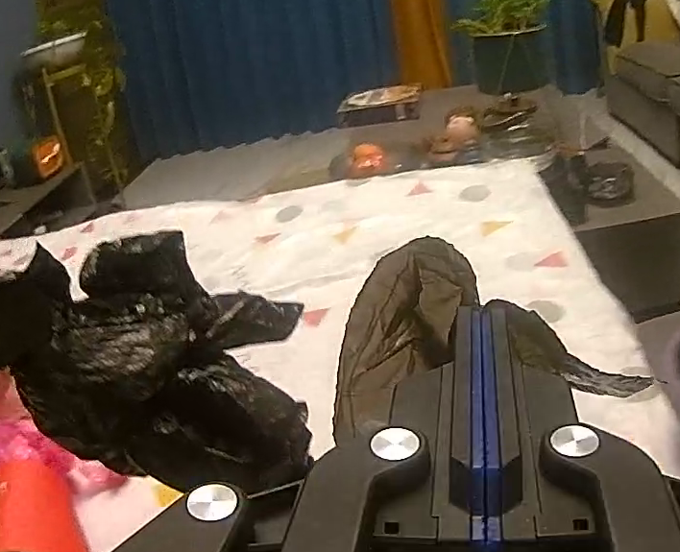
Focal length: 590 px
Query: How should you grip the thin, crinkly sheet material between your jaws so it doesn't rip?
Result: Gently, without yanking it
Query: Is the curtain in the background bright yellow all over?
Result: No, it's mostly blue
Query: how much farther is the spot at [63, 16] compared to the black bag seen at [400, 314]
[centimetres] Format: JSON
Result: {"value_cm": 208.7}
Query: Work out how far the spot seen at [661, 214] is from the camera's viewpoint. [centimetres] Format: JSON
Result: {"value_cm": 94.9}
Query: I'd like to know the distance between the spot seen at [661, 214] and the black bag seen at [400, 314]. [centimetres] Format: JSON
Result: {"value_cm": 99.5}
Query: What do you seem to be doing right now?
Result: Picking up or sorting black plastic bags
